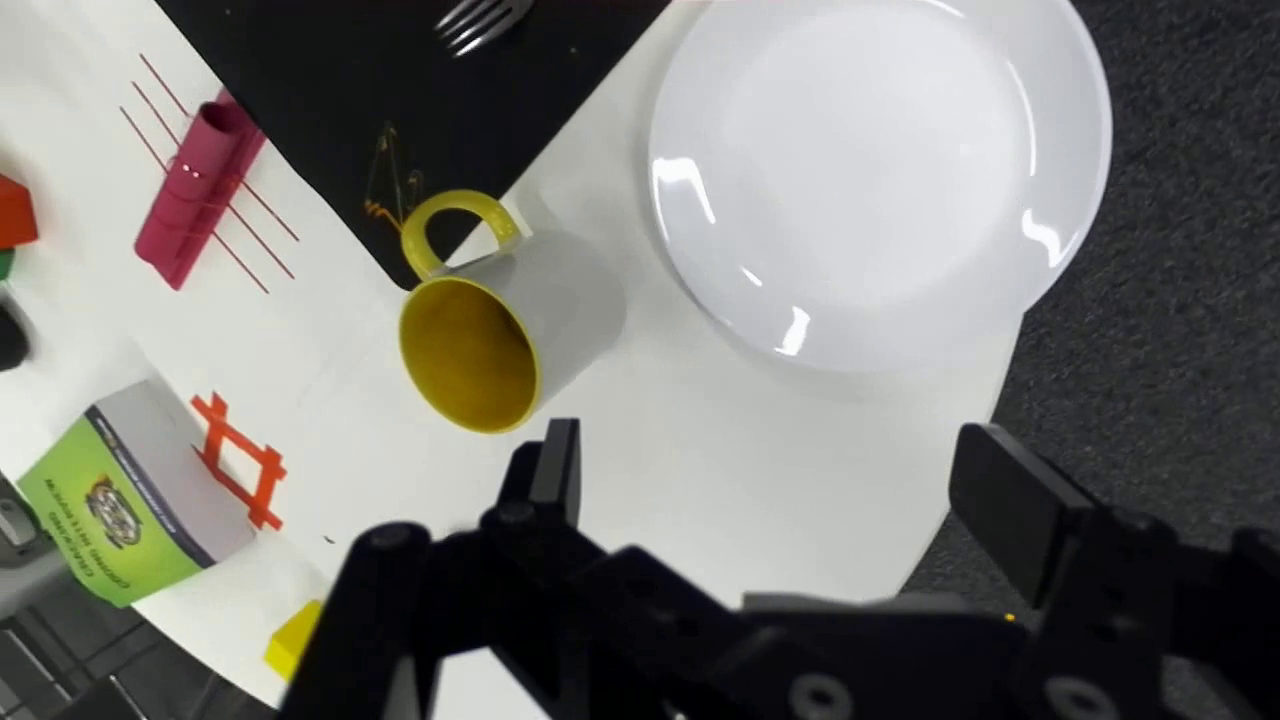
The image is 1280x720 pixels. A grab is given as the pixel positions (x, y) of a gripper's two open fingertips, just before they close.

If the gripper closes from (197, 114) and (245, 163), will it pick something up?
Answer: No

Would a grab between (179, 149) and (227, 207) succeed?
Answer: Yes

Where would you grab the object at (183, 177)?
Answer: [[161, 165], [210, 256]]

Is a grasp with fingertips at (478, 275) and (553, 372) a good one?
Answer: No

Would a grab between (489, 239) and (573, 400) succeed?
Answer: Yes

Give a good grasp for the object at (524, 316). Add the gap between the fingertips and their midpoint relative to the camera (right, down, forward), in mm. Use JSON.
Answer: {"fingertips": [[449, 261], [551, 406]], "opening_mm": 90, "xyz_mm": [-66, -12, 350]}

